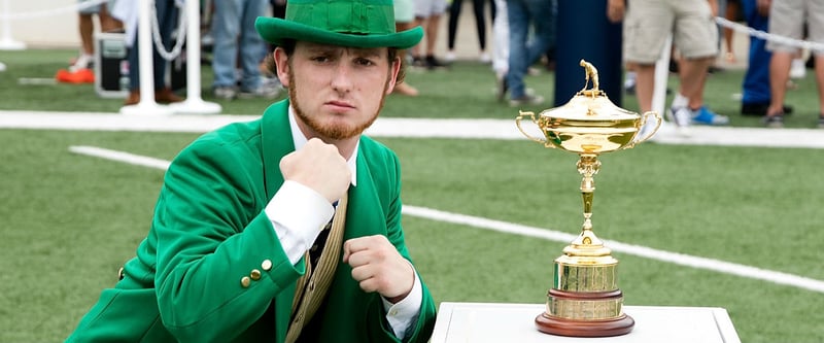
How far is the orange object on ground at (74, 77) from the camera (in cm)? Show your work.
Edge pixels: (55, 76), (94, 75)
Real span ≈ 33.7 cm
Apparent span = √((94 - 55)² + (76 - 75)²) = 39 px
Focal length ≈ 1480 px
Distance = focal length × real span / apparent span = 1480 × 33.7 / 39 = 1278.9 cm
